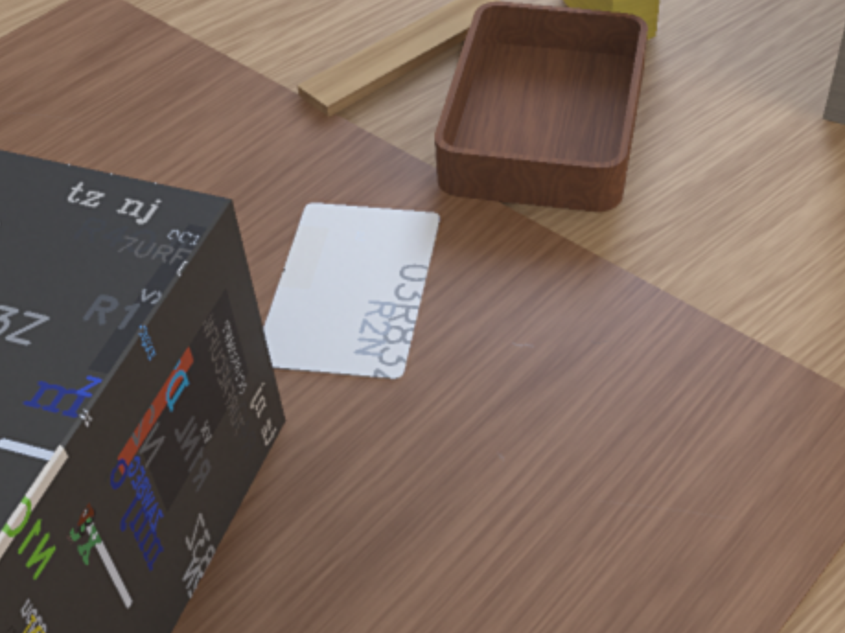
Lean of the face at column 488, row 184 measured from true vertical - 0°
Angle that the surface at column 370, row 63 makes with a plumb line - 90°
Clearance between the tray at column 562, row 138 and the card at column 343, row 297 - 1.3 centimeters
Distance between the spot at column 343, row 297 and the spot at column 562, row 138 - 12.2 centimeters
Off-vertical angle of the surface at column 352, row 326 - 90°
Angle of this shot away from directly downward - 43°
